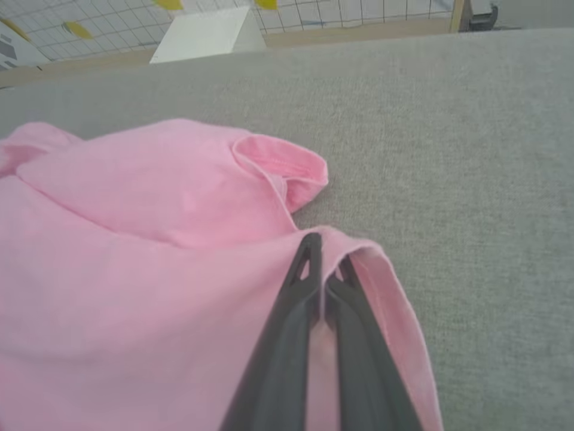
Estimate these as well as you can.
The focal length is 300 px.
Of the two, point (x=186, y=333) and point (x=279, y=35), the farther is point (x=279, y=35).
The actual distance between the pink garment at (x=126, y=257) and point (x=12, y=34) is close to 125.6 cm.
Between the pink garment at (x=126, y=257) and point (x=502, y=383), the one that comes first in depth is point (x=502, y=383).
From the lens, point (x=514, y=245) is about 12.9 cm away.
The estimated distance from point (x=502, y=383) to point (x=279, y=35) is 82.6 cm.
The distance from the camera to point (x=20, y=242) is 17.3 cm.
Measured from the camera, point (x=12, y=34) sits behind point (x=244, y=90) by 70.3 cm.
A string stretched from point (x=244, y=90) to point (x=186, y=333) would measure 18.7 cm.
